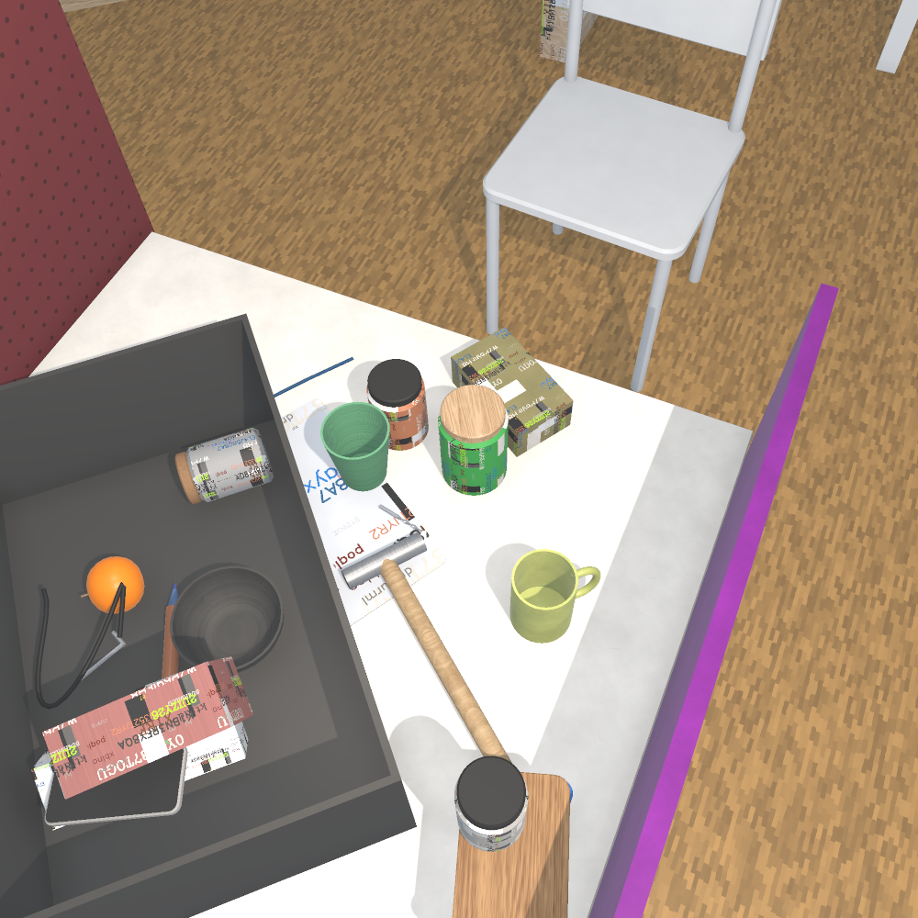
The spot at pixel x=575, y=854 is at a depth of 1021 mm.
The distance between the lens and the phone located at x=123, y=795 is 953 mm.
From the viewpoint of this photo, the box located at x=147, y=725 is 856 mm away.
